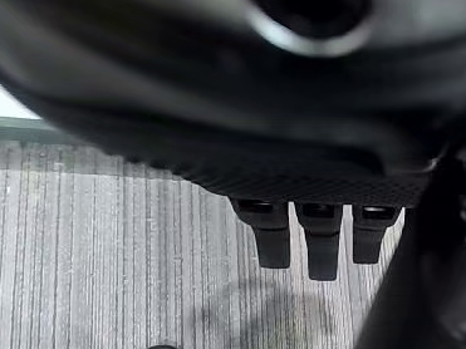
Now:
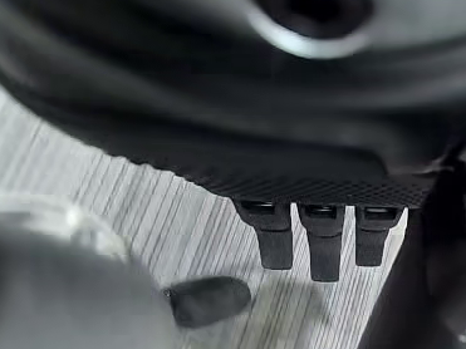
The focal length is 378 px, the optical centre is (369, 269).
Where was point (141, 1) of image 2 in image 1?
on the gripper
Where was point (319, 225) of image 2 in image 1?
on the gripper
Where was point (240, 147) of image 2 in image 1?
on the gripper
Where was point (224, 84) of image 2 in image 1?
on the gripper
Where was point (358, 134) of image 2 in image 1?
on the gripper
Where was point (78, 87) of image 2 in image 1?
on the gripper
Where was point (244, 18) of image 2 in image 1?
on the gripper
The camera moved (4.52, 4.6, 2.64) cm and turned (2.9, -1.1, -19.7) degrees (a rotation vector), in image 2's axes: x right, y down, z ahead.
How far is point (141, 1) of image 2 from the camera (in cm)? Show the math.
Match in image 1: it moves with the camera, so can't triangulate
Depth by eye ≈ 4.8 cm
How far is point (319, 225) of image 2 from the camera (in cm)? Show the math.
Match in image 1: it moves with the camera, so can't triangulate
Depth by eye ≈ 13.3 cm
